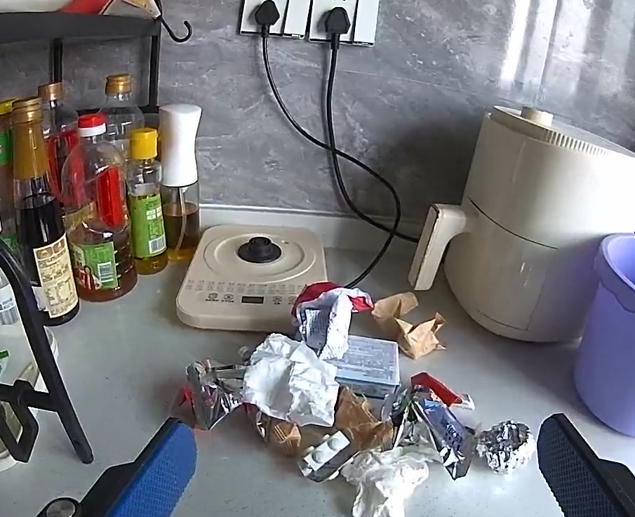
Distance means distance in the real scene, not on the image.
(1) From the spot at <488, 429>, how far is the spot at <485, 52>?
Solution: Around 49.8cm, point to point.
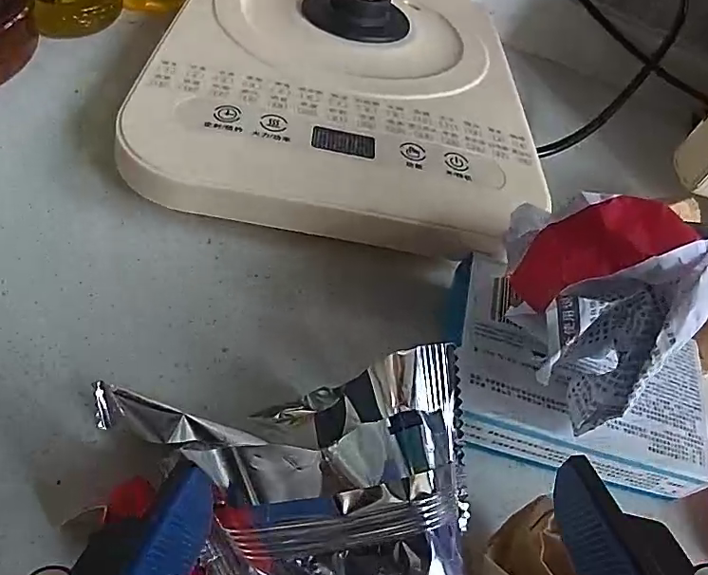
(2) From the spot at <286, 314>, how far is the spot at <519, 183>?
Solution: Around 10.7cm, point to point.
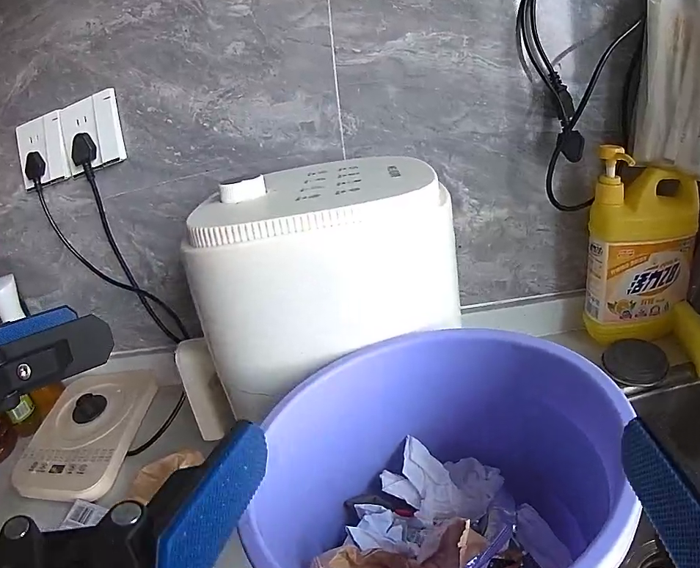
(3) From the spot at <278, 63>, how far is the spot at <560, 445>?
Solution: Around 44.0cm, point to point.
